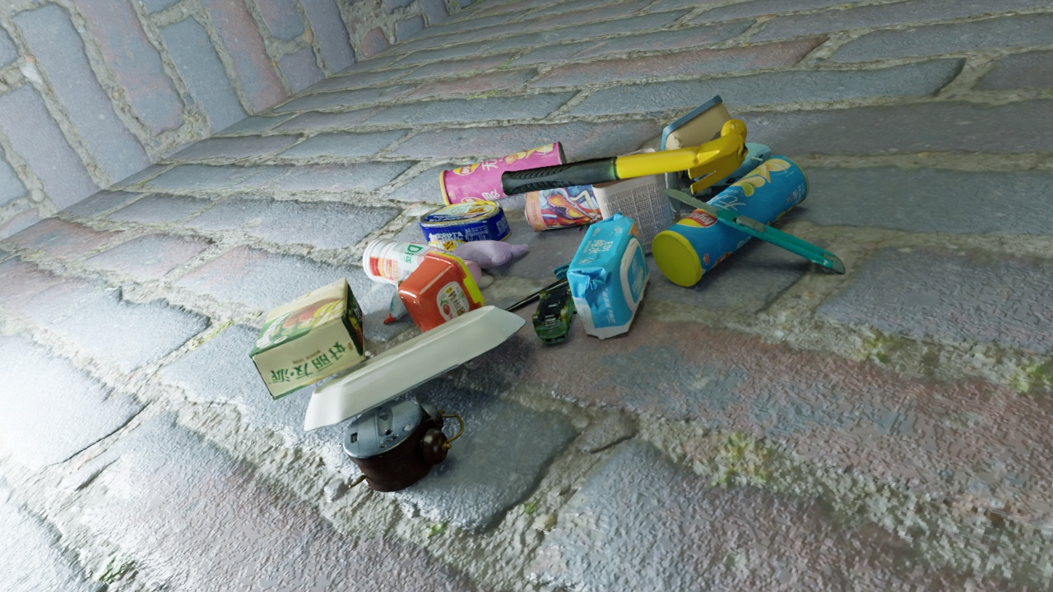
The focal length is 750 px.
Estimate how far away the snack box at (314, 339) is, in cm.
95.0
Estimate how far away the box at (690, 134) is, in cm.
104.6
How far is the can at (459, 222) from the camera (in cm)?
117.4
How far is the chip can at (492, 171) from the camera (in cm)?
127.4
